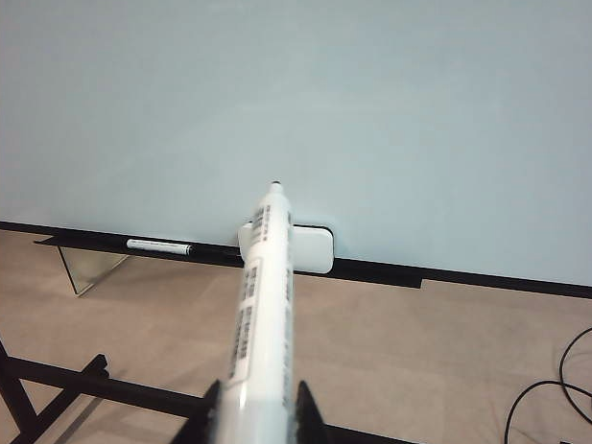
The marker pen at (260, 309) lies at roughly 4.3in from the camera.
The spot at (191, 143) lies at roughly 22.7in from the camera.
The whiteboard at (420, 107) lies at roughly 18.2in from the camera.
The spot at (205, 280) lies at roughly 72.2in from the camera.
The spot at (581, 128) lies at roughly 16.6in from the camera.
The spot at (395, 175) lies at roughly 19.9in from the camera.
